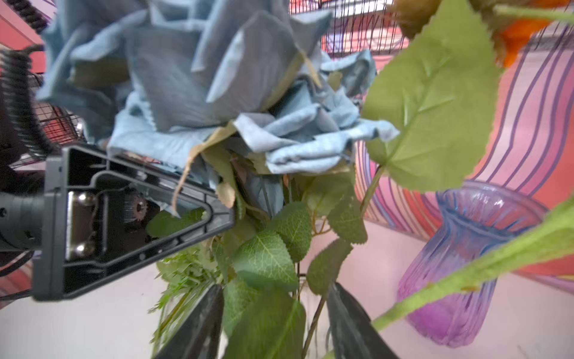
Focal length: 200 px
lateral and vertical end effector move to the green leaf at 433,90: Right: 8.6 centimetres, up: 7.9 centimetres.
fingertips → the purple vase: 32.0 centimetres.
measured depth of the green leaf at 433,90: 10.6 centimetres.
